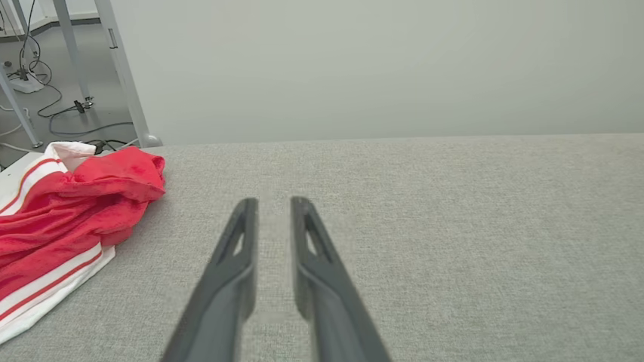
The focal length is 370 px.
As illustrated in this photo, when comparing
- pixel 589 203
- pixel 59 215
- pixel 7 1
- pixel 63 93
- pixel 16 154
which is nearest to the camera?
pixel 59 215

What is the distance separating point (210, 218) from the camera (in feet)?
1.090

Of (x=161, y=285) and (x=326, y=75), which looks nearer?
(x=161, y=285)

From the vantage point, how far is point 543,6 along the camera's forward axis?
58.5 cm

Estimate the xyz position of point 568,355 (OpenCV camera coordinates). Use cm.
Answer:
(14.8, 10.6, 24.3)

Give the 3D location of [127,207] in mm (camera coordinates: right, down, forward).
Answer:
(-160, 21, 281)

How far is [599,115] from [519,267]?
542mm

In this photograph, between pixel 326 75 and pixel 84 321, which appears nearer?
pixel 84 321

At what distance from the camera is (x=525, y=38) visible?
61.3cm

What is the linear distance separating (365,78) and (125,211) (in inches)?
18.93

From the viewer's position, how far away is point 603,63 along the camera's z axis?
640mm

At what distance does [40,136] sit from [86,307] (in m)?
1.330

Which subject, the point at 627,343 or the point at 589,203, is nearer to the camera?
the point at 627,343

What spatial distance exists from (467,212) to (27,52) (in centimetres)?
237.8

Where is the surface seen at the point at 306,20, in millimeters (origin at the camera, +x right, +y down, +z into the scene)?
(-26, -255, 589)

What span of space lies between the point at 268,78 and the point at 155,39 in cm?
20.7

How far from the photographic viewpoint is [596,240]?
1.052ft

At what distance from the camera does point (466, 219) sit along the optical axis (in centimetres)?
33.9

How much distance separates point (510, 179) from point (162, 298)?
340 millimetres

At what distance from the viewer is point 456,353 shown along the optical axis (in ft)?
0.790

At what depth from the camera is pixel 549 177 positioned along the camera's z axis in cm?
39.6

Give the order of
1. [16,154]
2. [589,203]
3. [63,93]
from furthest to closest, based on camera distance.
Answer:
1. [63,93]
2. [16,154]
3. [589,203]

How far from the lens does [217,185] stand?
375 millimetres
